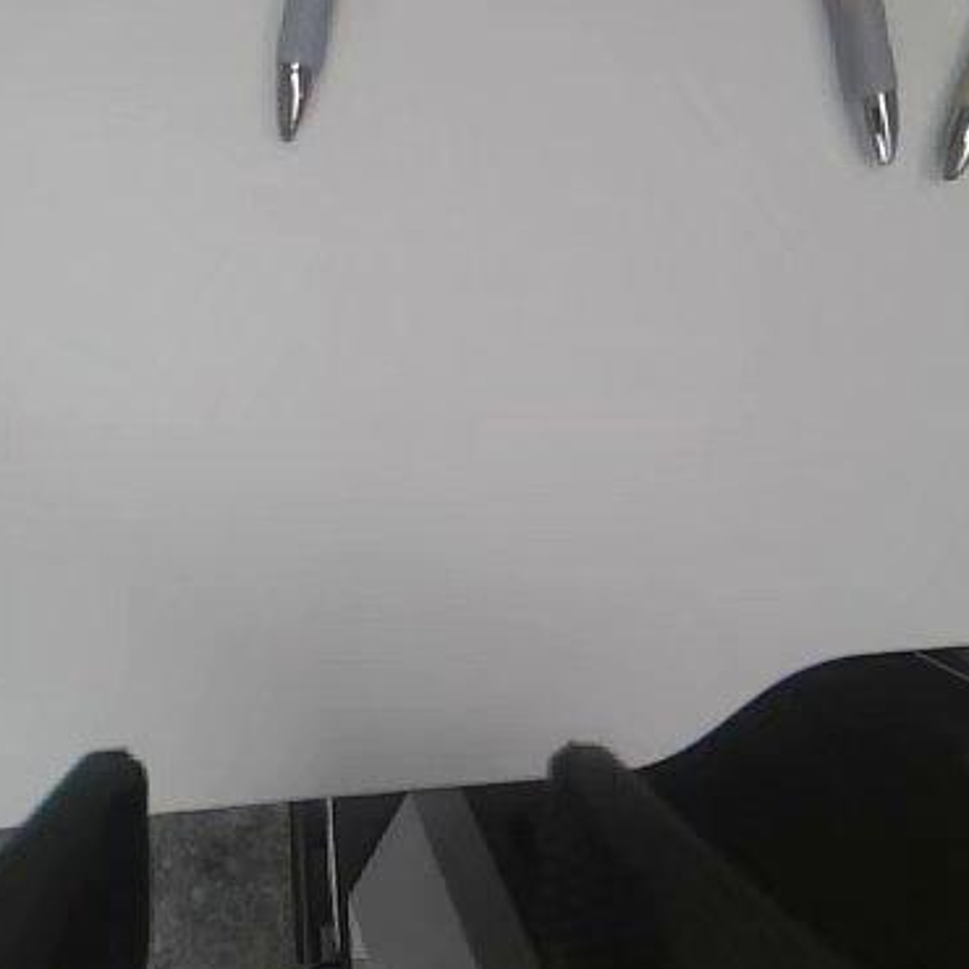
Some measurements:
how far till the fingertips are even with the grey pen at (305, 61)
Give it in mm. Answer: 213
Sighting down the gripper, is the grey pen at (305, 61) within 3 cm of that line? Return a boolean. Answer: False
